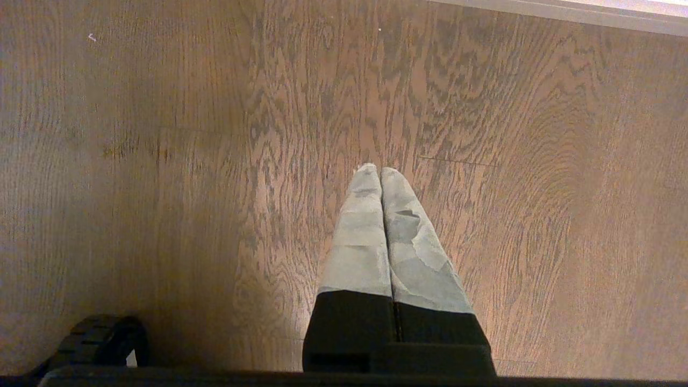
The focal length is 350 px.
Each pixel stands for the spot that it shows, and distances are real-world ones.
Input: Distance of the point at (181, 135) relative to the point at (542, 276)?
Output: 61.4 centimetres
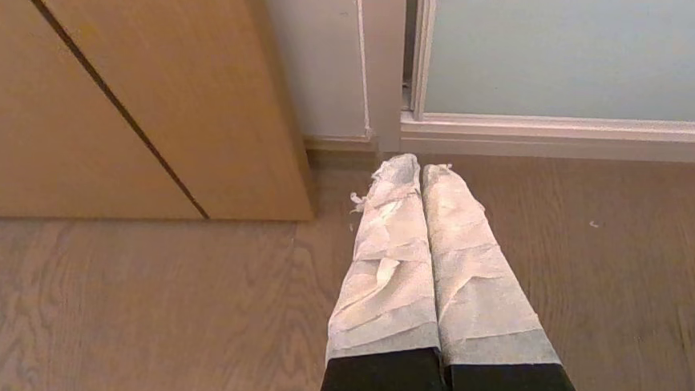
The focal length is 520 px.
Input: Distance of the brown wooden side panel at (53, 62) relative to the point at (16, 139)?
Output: 16.7 centimetres
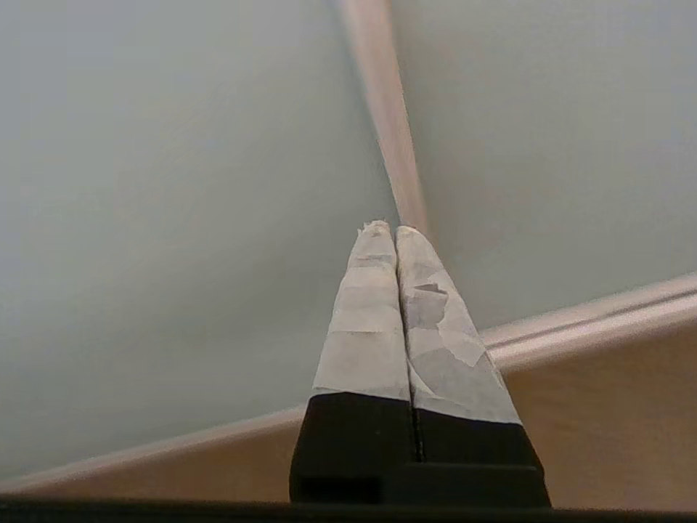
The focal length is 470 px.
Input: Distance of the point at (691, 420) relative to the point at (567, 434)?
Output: 18.6 centimetres
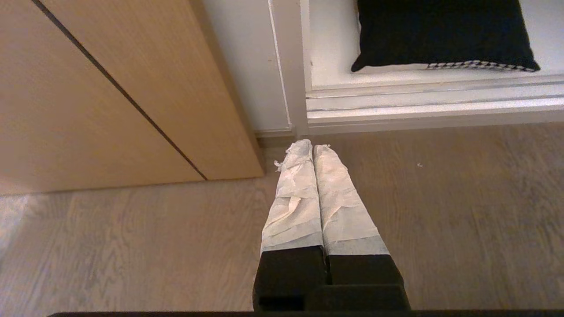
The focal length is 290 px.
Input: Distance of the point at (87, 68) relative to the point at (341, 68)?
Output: 61.4 centimetres
